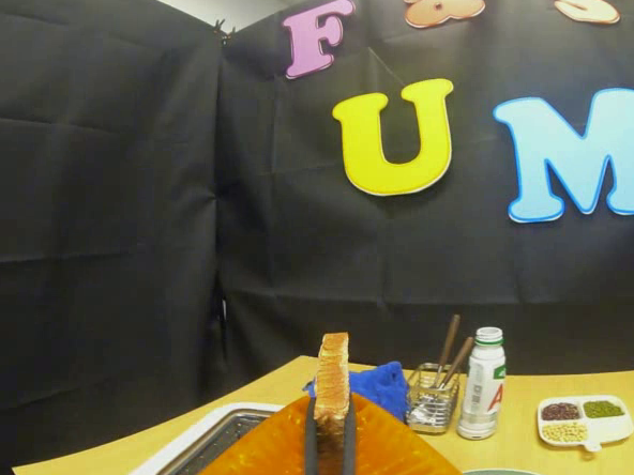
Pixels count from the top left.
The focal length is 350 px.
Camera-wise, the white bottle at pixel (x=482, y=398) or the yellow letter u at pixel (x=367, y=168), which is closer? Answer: the white bottle
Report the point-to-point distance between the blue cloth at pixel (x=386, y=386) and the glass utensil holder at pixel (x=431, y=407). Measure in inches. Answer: 3.4 inches
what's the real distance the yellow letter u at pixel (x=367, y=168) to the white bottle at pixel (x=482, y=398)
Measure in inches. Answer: 24.7 inches
